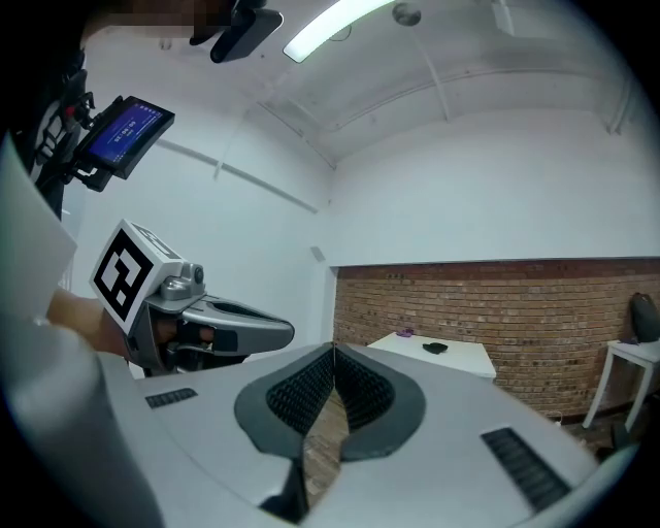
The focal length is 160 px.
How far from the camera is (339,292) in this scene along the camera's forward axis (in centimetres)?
206.6

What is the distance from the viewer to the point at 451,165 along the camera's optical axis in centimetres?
115.3

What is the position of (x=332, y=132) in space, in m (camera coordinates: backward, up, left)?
(-1.783, 1.906, 0.020)

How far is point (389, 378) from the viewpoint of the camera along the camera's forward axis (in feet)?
0.209

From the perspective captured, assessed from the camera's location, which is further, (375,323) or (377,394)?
(375,323)

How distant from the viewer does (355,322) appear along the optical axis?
5.981ft

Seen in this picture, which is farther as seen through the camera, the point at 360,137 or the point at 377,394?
the point at 360,137

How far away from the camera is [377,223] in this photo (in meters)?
1.649

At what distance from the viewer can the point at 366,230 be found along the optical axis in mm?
1738

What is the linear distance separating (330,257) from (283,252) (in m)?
0.632

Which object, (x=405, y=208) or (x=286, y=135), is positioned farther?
(x=286, y=135)

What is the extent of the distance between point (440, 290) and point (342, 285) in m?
1.170

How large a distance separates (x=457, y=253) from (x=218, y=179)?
7.420 feet

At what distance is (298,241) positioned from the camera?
1.877 m

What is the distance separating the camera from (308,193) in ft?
6.476

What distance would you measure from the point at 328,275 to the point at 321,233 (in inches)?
23.73

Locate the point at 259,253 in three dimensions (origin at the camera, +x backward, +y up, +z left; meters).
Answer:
(-1.518, 0.151, 0.774)
